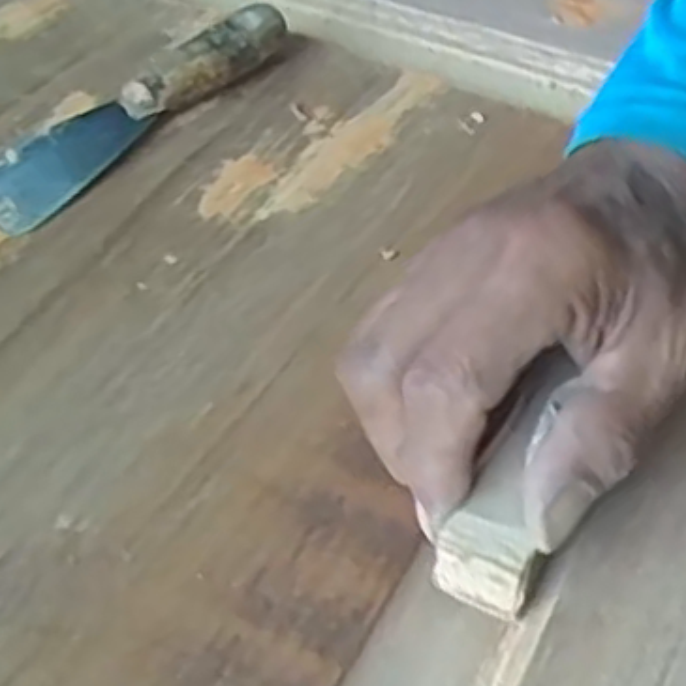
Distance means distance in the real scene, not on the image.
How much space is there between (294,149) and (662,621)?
247mm

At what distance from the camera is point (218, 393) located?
1.193 ft

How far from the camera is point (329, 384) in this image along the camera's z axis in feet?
1.204

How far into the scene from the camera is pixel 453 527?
11.82 inches

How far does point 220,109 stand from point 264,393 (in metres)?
0.165

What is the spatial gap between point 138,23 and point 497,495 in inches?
12.93

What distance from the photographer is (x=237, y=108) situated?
0.481 m

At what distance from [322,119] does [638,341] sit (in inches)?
8.66

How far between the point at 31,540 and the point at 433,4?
0.344 meters

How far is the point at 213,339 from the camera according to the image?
38.1 centimetres

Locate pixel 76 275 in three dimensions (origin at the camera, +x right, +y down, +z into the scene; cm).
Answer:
(-9.5, -2.4, 40.2)

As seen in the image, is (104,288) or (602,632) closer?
(602,632)

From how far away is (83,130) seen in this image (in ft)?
1.510

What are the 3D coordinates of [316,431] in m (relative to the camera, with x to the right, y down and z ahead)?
(-0.008, 0.028, 0.357)

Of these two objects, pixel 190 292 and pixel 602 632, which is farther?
pixel 190 292

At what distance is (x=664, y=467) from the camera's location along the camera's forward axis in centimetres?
33.4

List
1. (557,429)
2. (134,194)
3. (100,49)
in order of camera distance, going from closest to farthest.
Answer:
(557,429) → (134,194) → (100,49)

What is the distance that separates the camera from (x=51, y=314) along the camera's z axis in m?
0.388

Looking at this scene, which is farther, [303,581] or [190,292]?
[190,292]

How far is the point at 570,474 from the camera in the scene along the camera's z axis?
288 millimetres

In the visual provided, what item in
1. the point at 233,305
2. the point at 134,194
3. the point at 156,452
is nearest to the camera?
the point at 156,452

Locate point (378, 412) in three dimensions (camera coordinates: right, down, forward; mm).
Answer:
(10, 19, 303)

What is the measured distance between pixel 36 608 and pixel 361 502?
96mm
